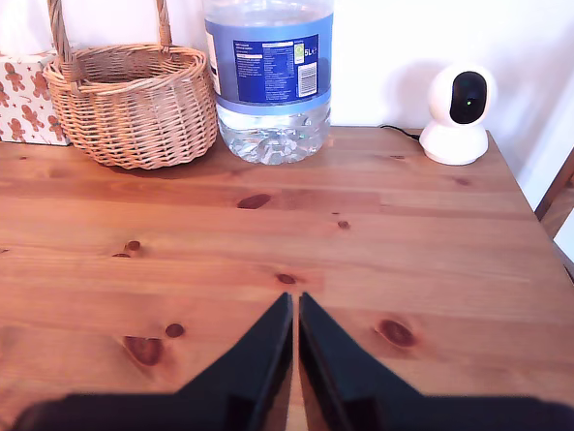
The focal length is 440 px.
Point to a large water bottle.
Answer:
(270, 67)

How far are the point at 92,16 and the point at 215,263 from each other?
44.8 centimetres

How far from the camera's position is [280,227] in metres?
0.468

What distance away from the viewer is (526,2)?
1.787 ft

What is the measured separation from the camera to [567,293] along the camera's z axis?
376mm

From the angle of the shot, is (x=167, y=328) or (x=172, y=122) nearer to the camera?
(x=167, y=328)

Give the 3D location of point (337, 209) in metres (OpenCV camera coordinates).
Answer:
(0.057, -0.007, 0.492)

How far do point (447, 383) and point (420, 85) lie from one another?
444 mm

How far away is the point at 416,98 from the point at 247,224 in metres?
0.335

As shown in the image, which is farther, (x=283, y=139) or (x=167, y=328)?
(x=283, y=139)

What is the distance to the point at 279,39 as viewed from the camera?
476 millimetres

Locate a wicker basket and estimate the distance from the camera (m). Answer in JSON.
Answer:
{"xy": [132, 101], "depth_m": 0.505}

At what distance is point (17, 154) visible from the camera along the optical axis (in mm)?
636

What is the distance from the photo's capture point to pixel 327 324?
0.108 meters

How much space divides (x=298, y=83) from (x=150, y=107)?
0.175 meters

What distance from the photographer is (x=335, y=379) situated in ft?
0.274

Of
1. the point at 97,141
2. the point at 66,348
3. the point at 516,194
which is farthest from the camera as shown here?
the point at 97,141

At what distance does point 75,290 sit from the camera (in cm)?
40.2

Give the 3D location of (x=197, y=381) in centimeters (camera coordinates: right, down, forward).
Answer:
(-1.7, 3.1, 8.2)
